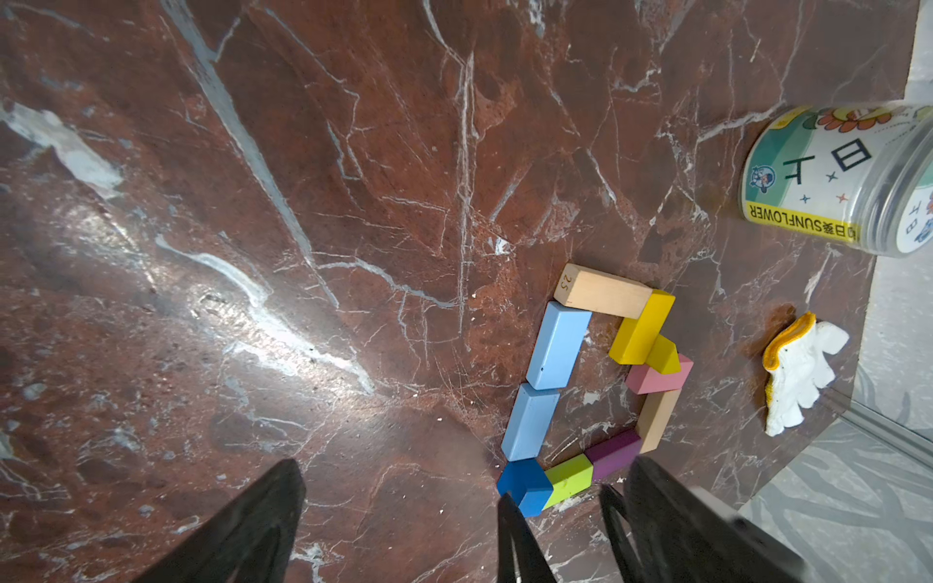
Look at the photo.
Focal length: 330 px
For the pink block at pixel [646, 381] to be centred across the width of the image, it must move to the left.
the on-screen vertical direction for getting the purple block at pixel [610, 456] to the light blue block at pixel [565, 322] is up
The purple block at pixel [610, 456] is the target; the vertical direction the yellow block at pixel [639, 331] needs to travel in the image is down.
